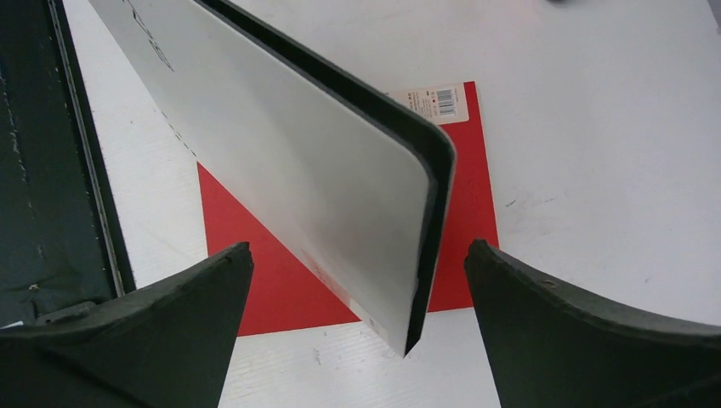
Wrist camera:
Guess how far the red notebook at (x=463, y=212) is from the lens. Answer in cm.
38.1 centimeters.
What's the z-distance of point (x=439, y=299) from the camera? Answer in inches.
15.0 inches.
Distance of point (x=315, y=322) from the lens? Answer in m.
0.383 meters.
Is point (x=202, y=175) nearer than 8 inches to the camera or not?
No.
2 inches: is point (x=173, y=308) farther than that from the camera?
Yes.
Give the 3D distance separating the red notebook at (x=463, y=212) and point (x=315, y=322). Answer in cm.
19.2 centimeters.
